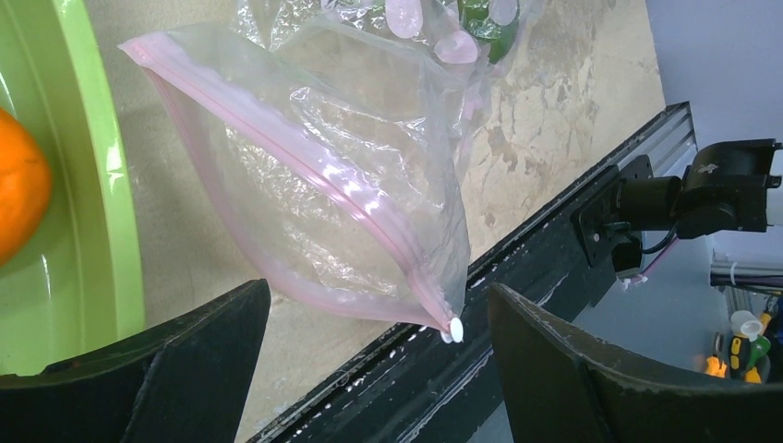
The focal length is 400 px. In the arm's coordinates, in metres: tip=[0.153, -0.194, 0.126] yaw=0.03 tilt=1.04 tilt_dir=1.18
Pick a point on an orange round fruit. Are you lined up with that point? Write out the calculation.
Orange round fruit: pixel (25, 173)
Going straight down, the gripper lands at: (289, 276)
Offset right in the image ≈ -0.109 m
Offset up in the image ≈ 0.041 m
Image right, in the arm's axes = (cos(yaw), sin(yaw)) = (cos(0.03), sin(0.03)) = (1.000, 0.030)
Image up, in the arm's axes = (-sin(yaw), cos(yaw)) = (-0.030, 1.000)
Move = offset right * image right + offset up * image up = -0.109 * (1.000, 0.030) + 0.041 * (-0.030, 1.000) = (-0.110, 0.038) m
Target = tip + move = (0.153, -0.194) + (-0.110, 0.038) = (0.043, -0.156) m
Length of the move = sqrt((-0.110)^2 + 0.038^2) = 0.116 m
Lined up (within 0.02 m)? 0.116 >= 0.02, so no
